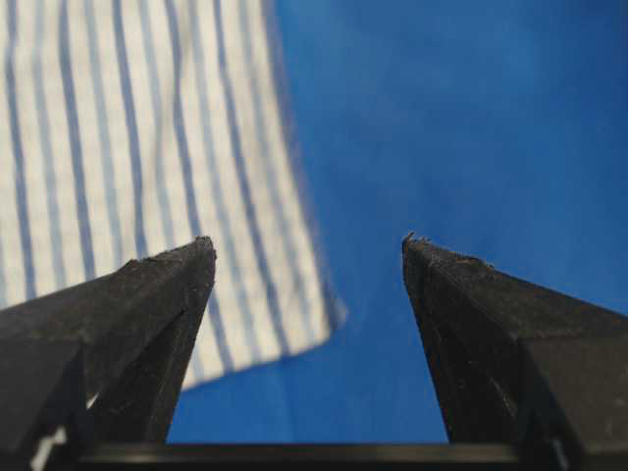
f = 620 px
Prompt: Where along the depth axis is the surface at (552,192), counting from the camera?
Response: 31.9 cm.

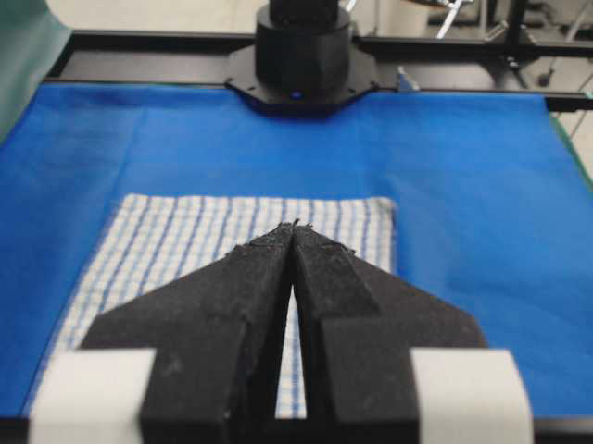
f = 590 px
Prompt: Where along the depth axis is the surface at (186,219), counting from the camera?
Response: 57.6 cm.

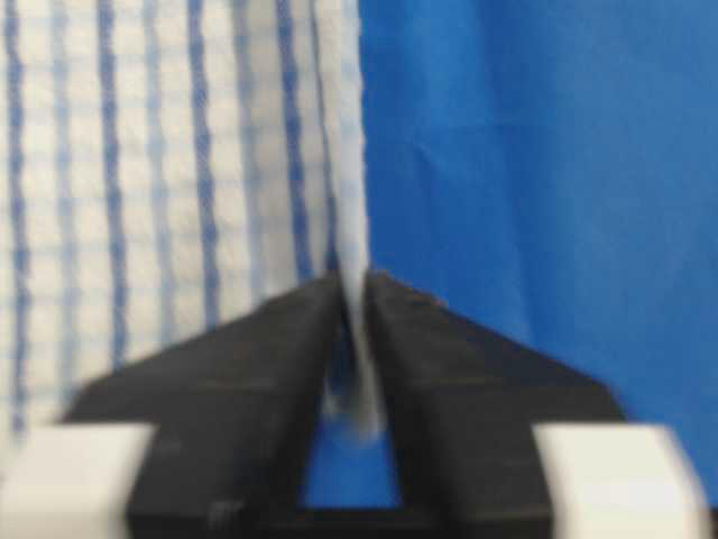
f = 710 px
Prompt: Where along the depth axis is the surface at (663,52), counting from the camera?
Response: 19.4 cm.

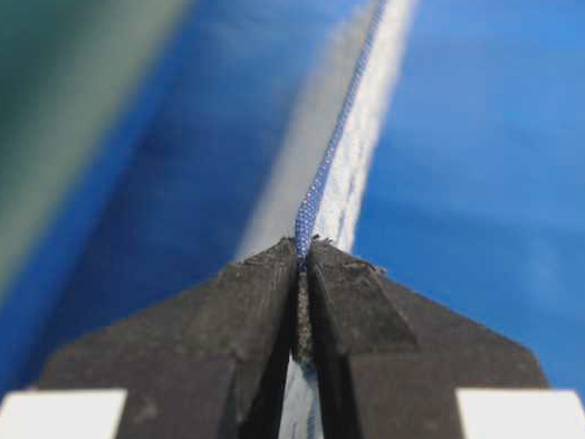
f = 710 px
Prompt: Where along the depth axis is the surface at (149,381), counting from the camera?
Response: 8.9 cm.

